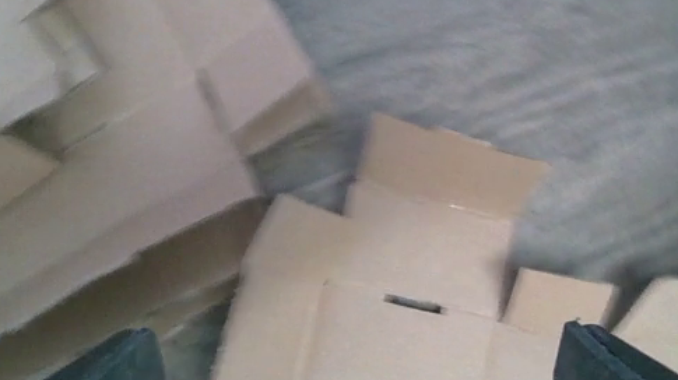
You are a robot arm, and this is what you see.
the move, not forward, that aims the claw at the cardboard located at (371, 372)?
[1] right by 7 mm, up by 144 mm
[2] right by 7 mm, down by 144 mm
2
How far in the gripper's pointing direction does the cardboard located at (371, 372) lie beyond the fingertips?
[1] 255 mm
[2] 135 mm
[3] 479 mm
2
